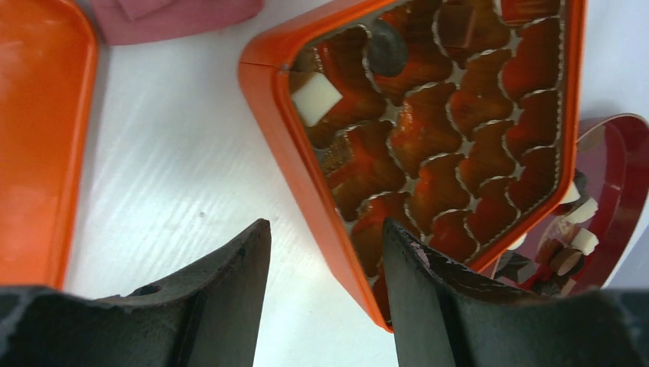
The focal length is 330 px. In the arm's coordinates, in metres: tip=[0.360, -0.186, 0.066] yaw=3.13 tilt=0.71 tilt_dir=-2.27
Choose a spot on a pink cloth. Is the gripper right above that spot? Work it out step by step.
Pink cloth: pixel (136, 21)
Spot straight below the gripper: (311, 214)
Gap right in the picture ≈ -0.060 m
Gap up in the picture ≈ 0.086 m
Picture right, in the arm's axes = (cos(yaw), sin(yaw)) = (cos(3.13), sin(3.13)) = (-1.000, 0.012)
Picture up, in the arm's axes = (-sin(yaw), cos(yaw)) = (-0.012, -1.000)
Move = gap right × picture right + gap up × picture up = -0.060 × (-1.000, 0.012) + 0.086 × (-0.012, -1.000) = (0.059, -0.087) m
New position = tip + move = (0.360, -0.186) + (0.059, -0.087) = (0.419, -0.273) m
Length of the move = √(0.059² + (-0.087)²) = 0.105 m
Lined up (within 0.02 m)? 0.105 ≥ 0.02, so no
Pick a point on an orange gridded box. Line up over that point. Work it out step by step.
Orange gridded box: pixel (438, 151)
Spot straight below the gripper: (311, 214)
Gap right in the picture ≈ 0.087 m
Gap up in the picture ≈ 0.020 m
Picture right, in the arm's axes = (cos(yaw), sin(yaw)) = (cos(3.13), sin(3.13)) = (-1.000, 0.012)
Picture up, in the arm's axes = (-sin(yaw), cos(yaw)) = (-0.012, -1.000)
Move = gap right × picture right + gap up × picture up = 0.087 × (-1.000, 0.012) + 0.020 × (-0.012, -1.000) = (-0.087, -0.019) m
New position = tip + move = (0.360, -0.186) + (-0.087, -0.019) = (0.273, -0.205) m
Length of the move = √((-0.087)² + (-0.019)²) = 0.089 m
Lined up before the move (within 0.02 m)? 0.089 ≥ 0.02, so no
